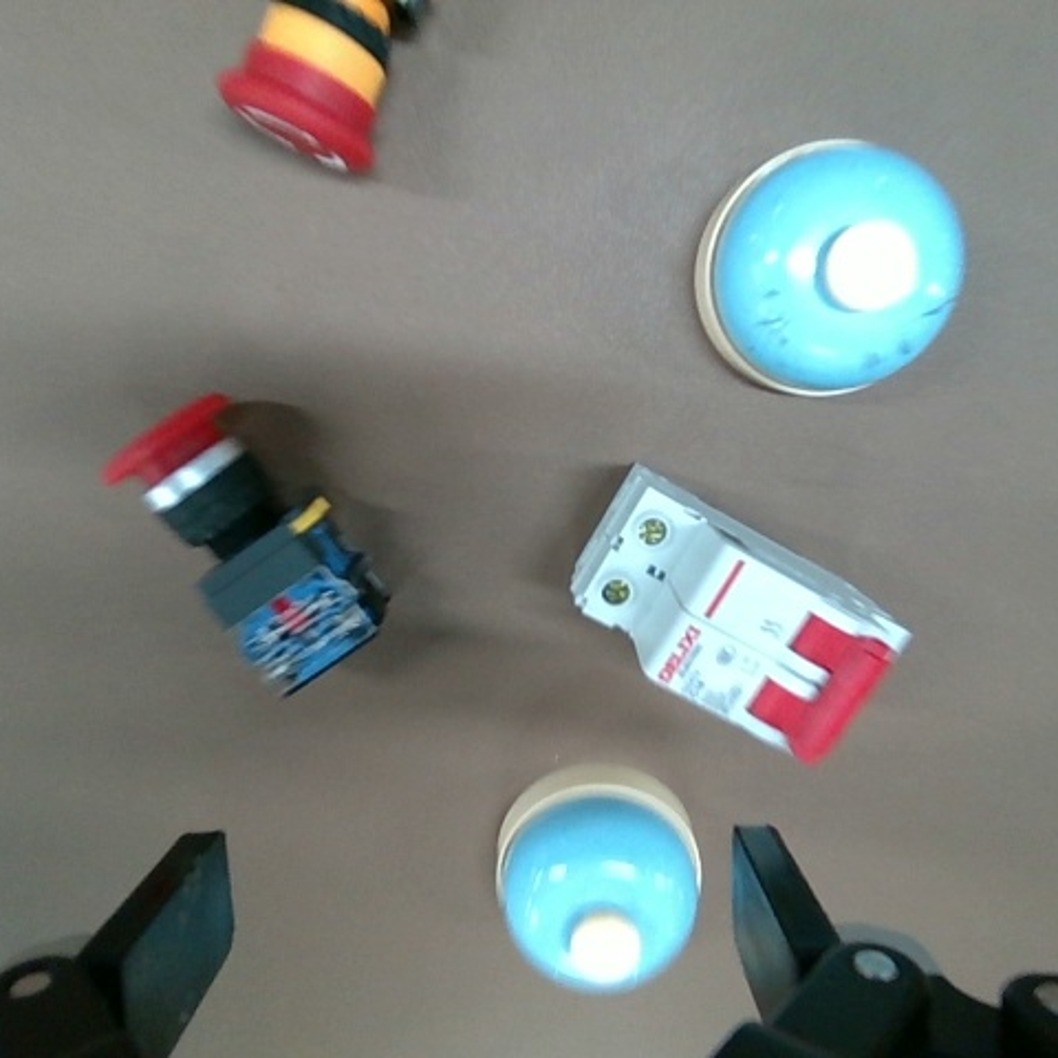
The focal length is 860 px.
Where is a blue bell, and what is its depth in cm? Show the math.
Pixel: (598, 876)
Edge pixels: (598, 765), (598, 992)
Size in the image = 992 - 765 = 227 px
Physical size: about 6.4 cm
Distance from the camera = focal length * physical size / size in the image = 860 * 6.4 / 227 = 24.2 cm
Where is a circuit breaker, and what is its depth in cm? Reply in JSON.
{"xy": [741, 640], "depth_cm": 18.8}
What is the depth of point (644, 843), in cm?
24.3
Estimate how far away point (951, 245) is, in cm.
19.8
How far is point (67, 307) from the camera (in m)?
0.232
